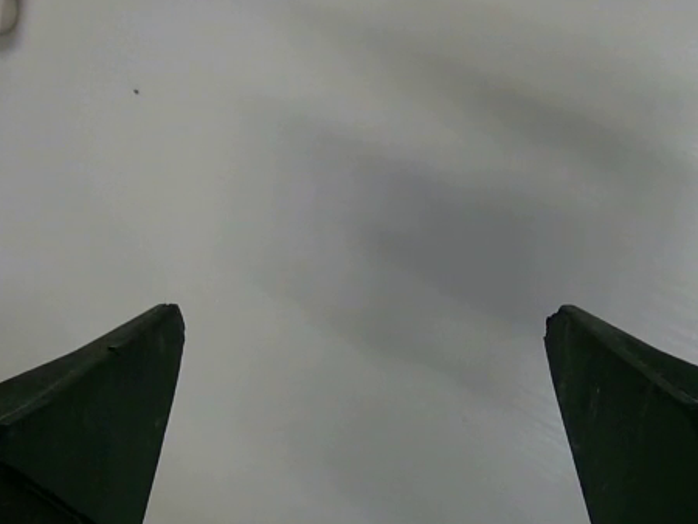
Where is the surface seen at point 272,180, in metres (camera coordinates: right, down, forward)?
(-0.039, -0.042, 0.313)

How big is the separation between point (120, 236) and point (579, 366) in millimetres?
308

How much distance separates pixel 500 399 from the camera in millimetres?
276

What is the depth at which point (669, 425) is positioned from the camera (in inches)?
3.49

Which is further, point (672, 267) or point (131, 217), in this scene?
point (131, 217)

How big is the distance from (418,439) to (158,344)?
0.193 m

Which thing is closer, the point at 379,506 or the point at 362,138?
the point at 362,138

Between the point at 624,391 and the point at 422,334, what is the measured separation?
185 mm

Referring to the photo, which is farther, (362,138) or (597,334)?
(362,138)

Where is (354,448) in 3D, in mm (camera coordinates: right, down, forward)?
(3, 95, 316)

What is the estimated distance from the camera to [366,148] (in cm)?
28.6

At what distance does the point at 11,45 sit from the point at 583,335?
0.403m

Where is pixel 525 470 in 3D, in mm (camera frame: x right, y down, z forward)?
(80, 94, 276)

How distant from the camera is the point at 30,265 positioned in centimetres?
41.2

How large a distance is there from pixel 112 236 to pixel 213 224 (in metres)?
0.078

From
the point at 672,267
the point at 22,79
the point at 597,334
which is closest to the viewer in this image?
the point at 597,334

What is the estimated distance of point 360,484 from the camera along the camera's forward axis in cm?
31.8

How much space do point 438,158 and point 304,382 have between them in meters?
0.136

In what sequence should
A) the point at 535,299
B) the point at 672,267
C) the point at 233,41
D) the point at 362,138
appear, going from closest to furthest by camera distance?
the point at 672,267 → the point at 535,299 → the point at 362,138 → the point at 233,41

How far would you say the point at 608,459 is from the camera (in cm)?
11.2

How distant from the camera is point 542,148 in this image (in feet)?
0.819

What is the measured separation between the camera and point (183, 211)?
1.128 ft

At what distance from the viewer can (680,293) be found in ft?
0.770
